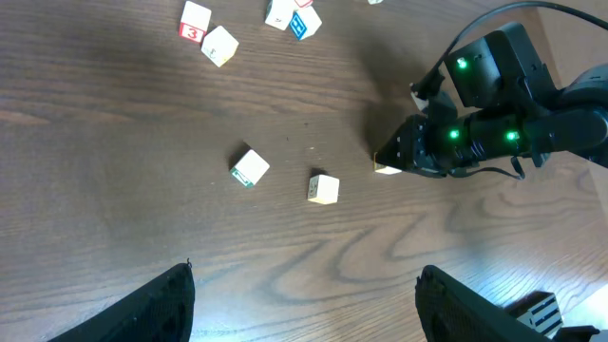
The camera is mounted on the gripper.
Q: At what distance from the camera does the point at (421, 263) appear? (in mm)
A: 479 millimeters.
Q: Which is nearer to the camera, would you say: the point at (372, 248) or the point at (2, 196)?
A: The point at (2, 196).
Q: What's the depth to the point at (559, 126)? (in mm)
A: 246 millimeters.
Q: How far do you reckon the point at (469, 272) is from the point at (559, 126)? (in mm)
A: 354 millimeters.
